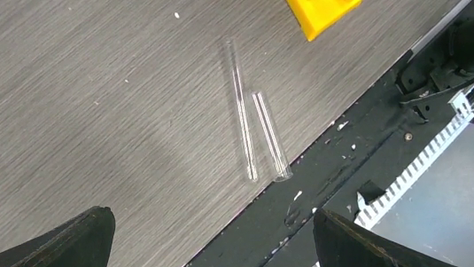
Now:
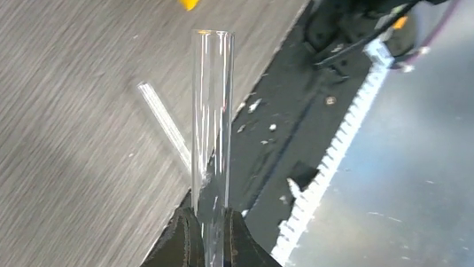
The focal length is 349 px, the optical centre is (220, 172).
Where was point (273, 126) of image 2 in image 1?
[354, 146]
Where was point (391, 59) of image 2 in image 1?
[473, 115]
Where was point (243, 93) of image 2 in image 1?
[335, 114]
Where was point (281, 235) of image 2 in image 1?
hidden
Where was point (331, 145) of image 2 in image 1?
[401, 175]
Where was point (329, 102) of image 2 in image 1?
[407, 138]
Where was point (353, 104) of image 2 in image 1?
[429, 145]
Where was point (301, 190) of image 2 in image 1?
[366, 205]
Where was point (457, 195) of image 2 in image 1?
out of view
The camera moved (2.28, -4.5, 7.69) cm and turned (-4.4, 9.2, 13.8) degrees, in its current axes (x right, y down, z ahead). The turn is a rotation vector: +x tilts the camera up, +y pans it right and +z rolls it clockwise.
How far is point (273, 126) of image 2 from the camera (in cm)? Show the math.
Same point in image 1: (354, 146)
Lens distortion: small
Without the rotation = (354, 146) rotated by (4.4, -9.2, -13.8) degrees = (282, 97)
Disparity in y = 97 - 126 = -29 px
Pixels from centre = 97 - 172 = -75 px
Depth = (focal length * move down - pixels from centre * move ahead) / disparity = (349 * (-4.5) - (-75) * 7.69) / (-29) = (-1570.5 - (-576.75)) / (-29) = -993.75 / (-29) = 34.3 cm
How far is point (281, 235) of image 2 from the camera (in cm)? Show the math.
Same point in image 1: hidden, so can't triangulate
Depth ≈ 34.6 cm
